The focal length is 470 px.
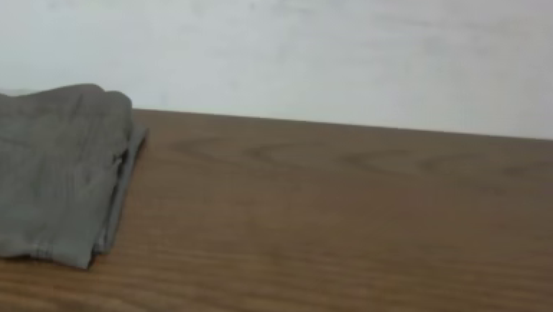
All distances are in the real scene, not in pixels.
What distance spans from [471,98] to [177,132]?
15.10 inches

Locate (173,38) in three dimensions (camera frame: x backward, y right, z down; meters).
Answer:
(-0.559, -0.126, -0.142)

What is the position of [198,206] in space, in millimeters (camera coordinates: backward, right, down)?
(-425, -73, 46)

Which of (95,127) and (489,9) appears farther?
(489,9)

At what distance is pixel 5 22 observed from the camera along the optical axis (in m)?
0.524

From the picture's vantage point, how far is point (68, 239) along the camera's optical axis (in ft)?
1.077

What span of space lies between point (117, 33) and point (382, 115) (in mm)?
354

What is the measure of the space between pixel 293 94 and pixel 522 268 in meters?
0.320

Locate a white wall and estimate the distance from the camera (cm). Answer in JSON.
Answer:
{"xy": [331, 7], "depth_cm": 56.7}

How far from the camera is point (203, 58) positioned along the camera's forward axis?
57.5 cm

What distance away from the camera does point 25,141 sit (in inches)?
16.50

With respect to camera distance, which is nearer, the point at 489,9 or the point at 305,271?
the point at 305,271

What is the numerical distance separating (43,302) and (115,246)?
0.074 m

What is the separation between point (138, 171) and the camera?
1.515 feet

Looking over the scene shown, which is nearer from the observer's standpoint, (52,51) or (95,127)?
(95,127)

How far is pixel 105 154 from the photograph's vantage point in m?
0.416

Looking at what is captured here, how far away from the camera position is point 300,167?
0.521 meters

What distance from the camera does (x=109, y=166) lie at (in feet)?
1.320
